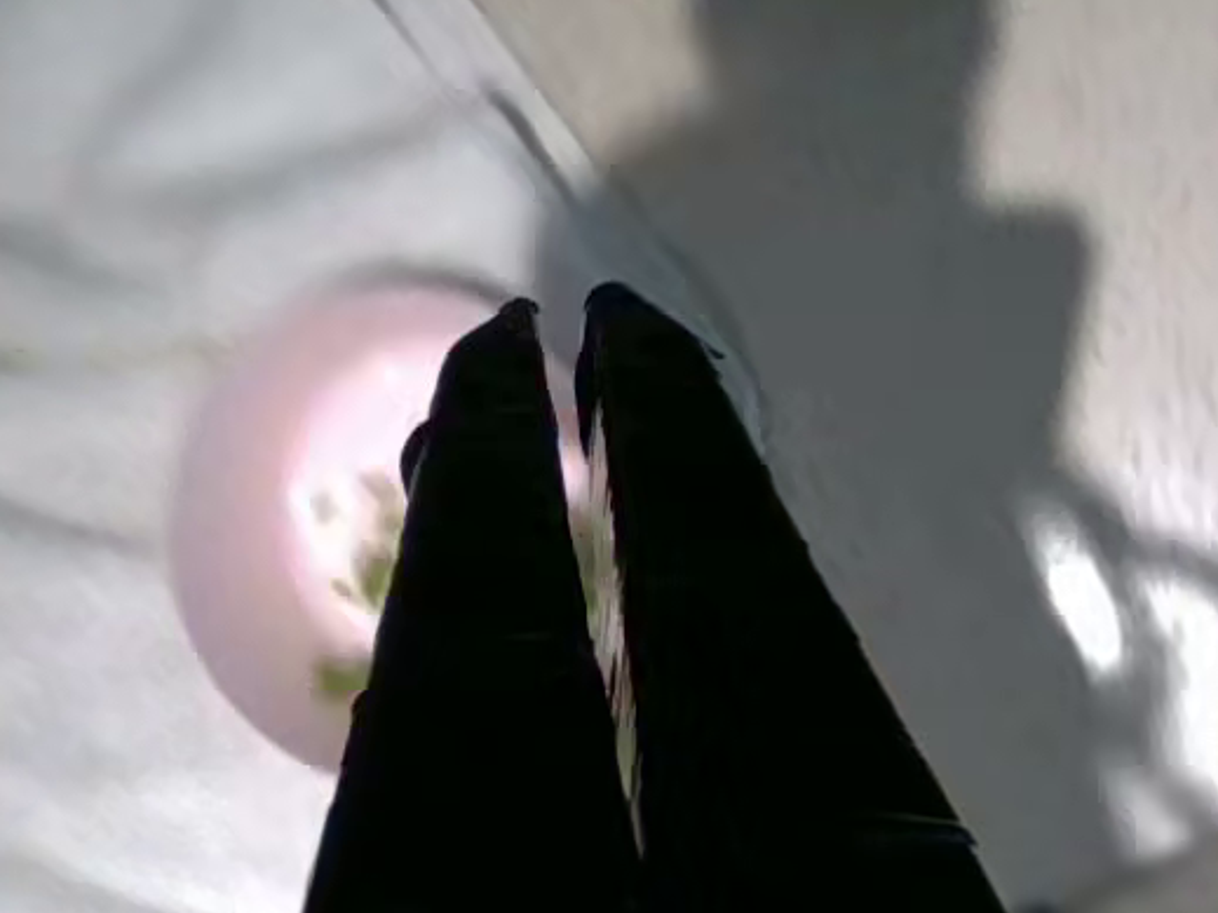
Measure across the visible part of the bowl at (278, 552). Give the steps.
Real size ≈ 12.1 cm
Edges: (227, 698), (374, 285)
Size in the image = √((374 - 227)² + (698 - 285)²) = 438 px
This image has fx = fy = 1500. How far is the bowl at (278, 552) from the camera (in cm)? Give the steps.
Depth = focal length · real size / size in the image = 1500 · 12.1 / 438 = 41.4 cm
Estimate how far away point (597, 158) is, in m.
0.382
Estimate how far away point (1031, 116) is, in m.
0.354
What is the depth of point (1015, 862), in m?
0.355
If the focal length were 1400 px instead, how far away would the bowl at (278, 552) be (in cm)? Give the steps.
Depth = focal length · real size / size in the image = 1400 · 12.1 / 438 = 38.7 cm
